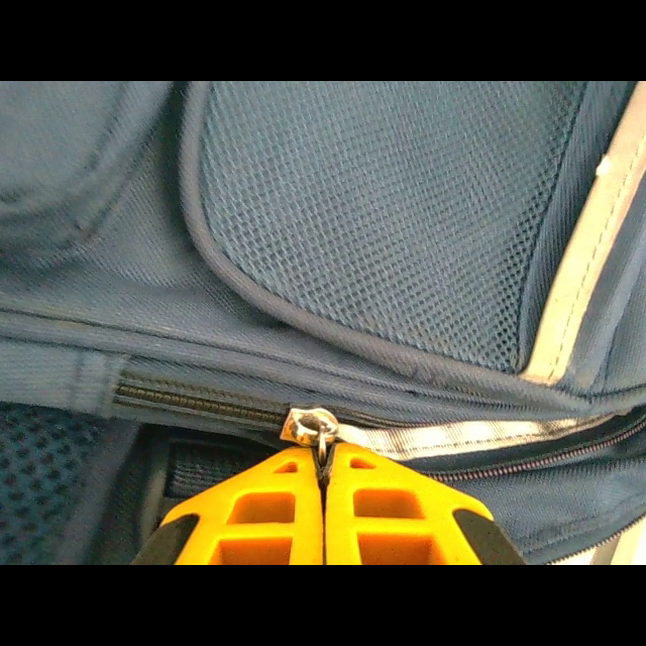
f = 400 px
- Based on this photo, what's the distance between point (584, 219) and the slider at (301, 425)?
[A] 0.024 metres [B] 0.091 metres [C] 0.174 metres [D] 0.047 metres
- [B] 0.091 metres
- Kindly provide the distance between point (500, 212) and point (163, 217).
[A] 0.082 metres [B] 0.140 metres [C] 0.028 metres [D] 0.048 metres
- [A] 0.082 metres
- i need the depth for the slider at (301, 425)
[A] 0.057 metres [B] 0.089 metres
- [B] 0.089 metres
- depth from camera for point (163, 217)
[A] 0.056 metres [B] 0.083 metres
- [B] 0.083 metres
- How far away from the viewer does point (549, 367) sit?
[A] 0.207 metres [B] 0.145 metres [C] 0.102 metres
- [C] 0.102 metres
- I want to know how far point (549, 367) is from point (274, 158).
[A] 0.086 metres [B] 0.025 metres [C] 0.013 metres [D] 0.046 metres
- [A] 0.086 metres
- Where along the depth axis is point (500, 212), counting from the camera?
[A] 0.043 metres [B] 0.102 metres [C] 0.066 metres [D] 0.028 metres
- [B] 0.102 metres
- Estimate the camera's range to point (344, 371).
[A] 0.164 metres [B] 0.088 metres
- [B] 0.088 metres
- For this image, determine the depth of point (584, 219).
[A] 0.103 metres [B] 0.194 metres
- [A] 0.103 metres
